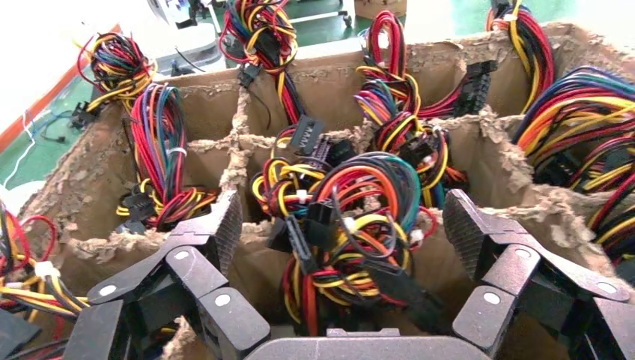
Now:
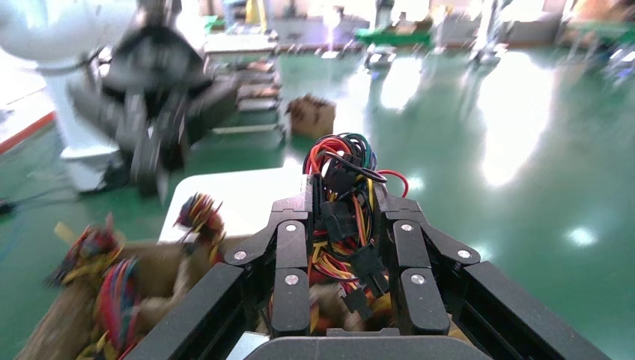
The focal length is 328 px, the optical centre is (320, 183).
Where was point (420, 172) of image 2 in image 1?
hidden
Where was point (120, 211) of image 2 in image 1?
hidden
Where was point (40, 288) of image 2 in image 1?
hidden
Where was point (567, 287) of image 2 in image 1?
out of view
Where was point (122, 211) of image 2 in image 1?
hidden
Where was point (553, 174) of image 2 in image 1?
out of view
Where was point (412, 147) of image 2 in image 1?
hidden
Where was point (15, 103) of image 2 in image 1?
[82, 14]
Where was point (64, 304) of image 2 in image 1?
[90, 140]
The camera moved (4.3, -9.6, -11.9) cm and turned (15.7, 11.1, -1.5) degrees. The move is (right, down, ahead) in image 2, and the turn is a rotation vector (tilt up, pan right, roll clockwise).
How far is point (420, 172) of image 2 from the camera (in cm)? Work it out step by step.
Same point in image 1: hidden, so can't triangulate
Depth by eye: about 254.2 cm
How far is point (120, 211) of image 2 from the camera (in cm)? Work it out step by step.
Same point in image 1: hidden, so can't triangulate
Depth by eye: about 206.2 cm
